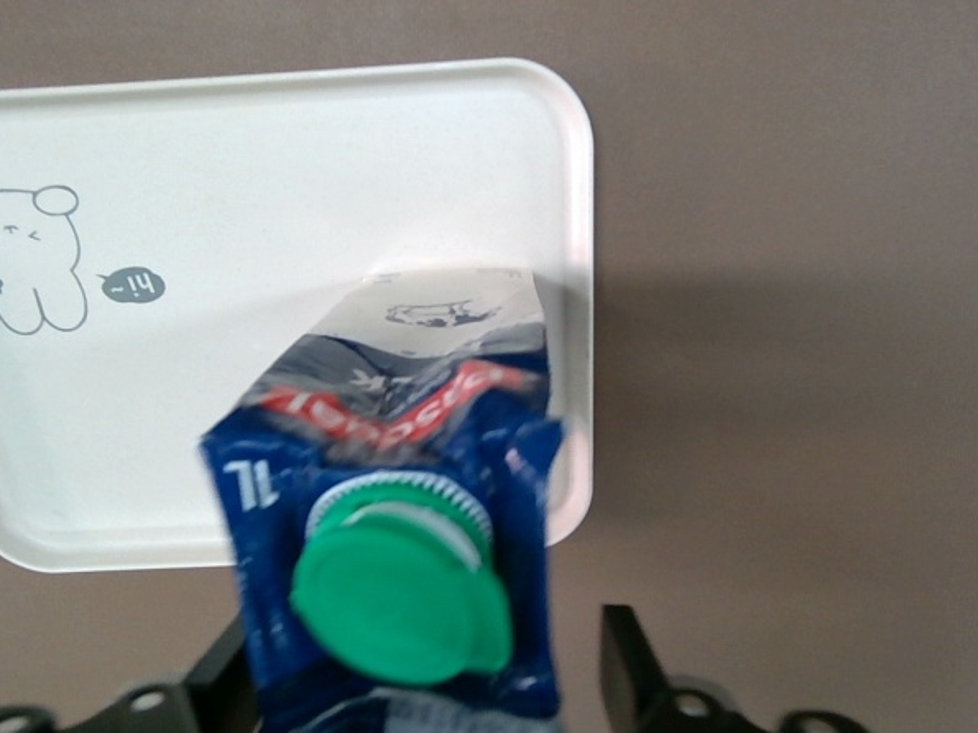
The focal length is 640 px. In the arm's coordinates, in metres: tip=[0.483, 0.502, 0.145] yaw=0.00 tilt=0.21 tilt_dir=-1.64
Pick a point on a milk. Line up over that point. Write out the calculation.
Milk: at (403, 475)
Going straight down, the gripper lands at: (465, 421)
Gap right in the picture ≈ -0.002 m
Gap up in the picture ≈ 0.064 m, ignoring height (the point only appears below the landing spot because of the viewpoint)
Picture right, in the arm's axes = (cos(yaw), sin(yaw)) = (cos(0.00), sin(0.00)) = (1.000, 0.000)
Picture up, in the arm's axes = (-sin(yaw), cos(yaw)) = (0.000, 1.000)
Move = gap right × picture right + gap up × picture up = -0.002 × (1.000, 0.000) + 0.064 × (0.000, 1.000) = (-0.002, 0.064) m
New position = tip + move = (0.483, 0.502) + (-0.002, 0.064) = (0.481, 0.566) m
Distance to move = √((-0.002)² + 0.064²) = 0.064 m
Lined up before the move (within 0.02 m)? 0.064 ≥ 0.02, so no
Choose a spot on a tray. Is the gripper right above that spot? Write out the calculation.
Tray: at (286, 212)
Going straight down, the gripper lands at: (465, 421)
Gap right in the picture ≈ -0.076 m
Gap up in the picture ≈ 0.098 m
Picture right, in the arm's axes = (cos(yaw), sin(yaw)) = (cos(0.00), sin(0.00)) = (1.000, 0.000)
Picture up, in the arm's axes = (-sin(yaw), cos(yaw)) = (0.000, 1.000)
Move = gap right × picture right + gap up × picture up = -0.076 × (1.000, 0.000) + 0.098 × (0.000, 1.000) = (-0.076, 0.098) m
New position = tip + move = (0.483, 0.502) + (-0.076, 0.098) = (0.407, 0.600) m
Distance to move = √((-0.076)² + 0.098²) = 0.124 m
Lined up (within 0.02 m)? 0.124 ≥ 0.02, so no
